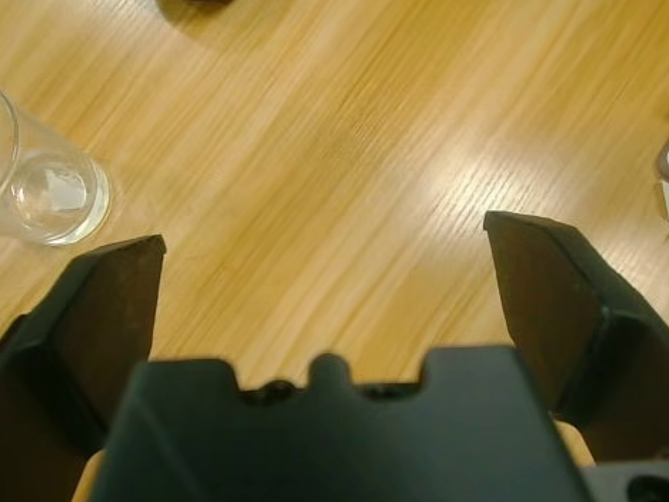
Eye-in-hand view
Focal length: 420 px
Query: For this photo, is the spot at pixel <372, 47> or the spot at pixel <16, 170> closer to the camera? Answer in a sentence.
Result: Of the spot at pixel <372, 47> and the spot at pixel <16, 170>, the lower depth value goes to the spot at pixel <16, 170>.
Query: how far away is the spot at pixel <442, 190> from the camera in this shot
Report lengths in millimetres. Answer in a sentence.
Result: The distance from the camera to the spot at pixel <442, 190> is 268 mm.
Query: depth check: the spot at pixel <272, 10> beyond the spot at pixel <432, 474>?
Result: yes
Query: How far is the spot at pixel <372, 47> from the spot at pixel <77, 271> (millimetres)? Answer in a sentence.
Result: The spot at pixel <372, 47> and the spot at pixel <77, 271> sit about 253 mm from each other.
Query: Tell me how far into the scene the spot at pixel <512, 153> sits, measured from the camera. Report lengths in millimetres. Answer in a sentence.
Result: Relative to the camera, the spot at pixel <512, 153> sits at a depth of 270 mm.
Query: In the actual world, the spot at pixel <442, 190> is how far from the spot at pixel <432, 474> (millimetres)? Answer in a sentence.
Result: Going straight from the spot at pixel <442, 190> to the spot at pixel <432, 474> covers 239 mm.
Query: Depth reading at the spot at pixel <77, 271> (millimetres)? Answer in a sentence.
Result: The depth of the spot at pixel <77, 271> is 88 mm.
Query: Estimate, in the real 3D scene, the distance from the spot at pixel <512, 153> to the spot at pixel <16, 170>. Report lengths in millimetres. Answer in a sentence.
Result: The distance from the spot at pixel <512, 153> to the spot at pixel <16, 170> is 272 mm.
